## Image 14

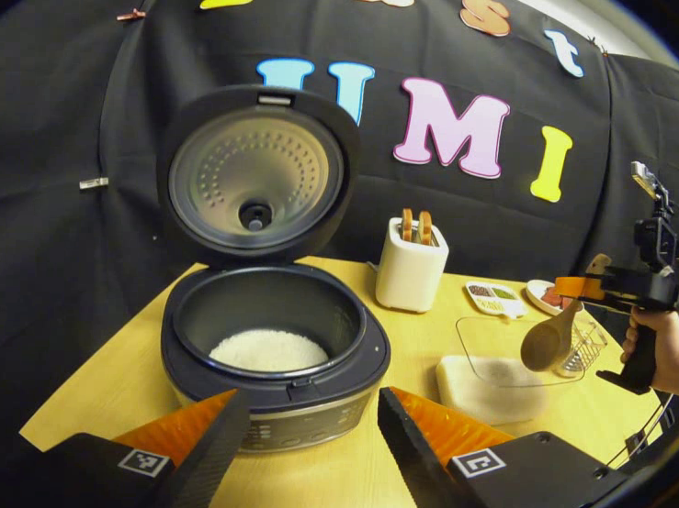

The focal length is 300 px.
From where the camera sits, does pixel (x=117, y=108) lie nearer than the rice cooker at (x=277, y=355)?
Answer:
No
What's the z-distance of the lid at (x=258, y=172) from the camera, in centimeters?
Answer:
32.5
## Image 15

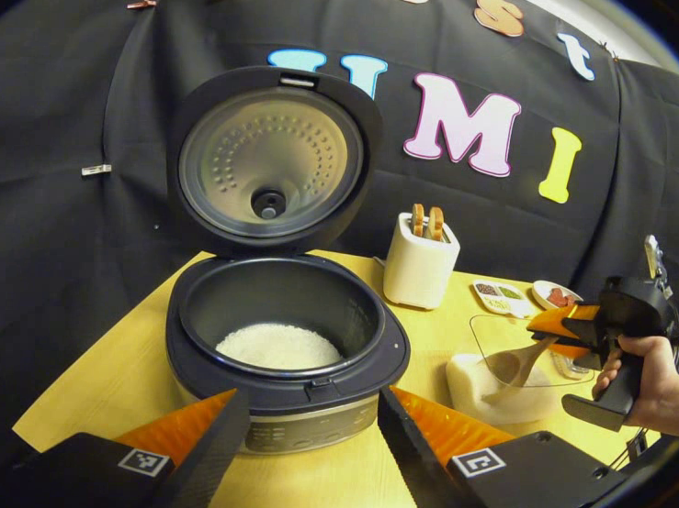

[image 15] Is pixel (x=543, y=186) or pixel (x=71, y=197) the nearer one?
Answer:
pixel (x=71, y=197)
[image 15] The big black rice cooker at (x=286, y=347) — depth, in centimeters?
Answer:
36.2
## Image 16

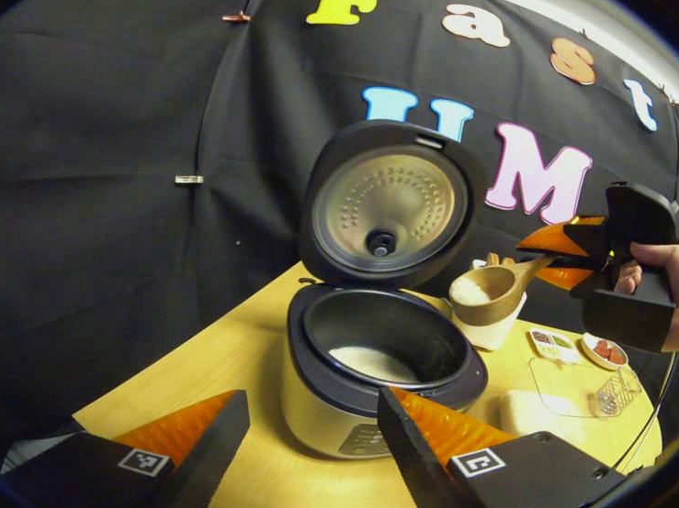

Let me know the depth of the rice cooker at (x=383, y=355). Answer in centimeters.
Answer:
44.2
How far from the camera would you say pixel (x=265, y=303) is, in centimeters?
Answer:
63.3
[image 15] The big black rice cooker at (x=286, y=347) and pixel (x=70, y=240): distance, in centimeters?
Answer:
75.6
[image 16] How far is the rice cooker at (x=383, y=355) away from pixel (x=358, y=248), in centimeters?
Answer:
20.1
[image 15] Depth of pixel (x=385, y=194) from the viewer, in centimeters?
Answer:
81.0
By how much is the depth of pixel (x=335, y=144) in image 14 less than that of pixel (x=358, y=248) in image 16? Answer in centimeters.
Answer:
9.6
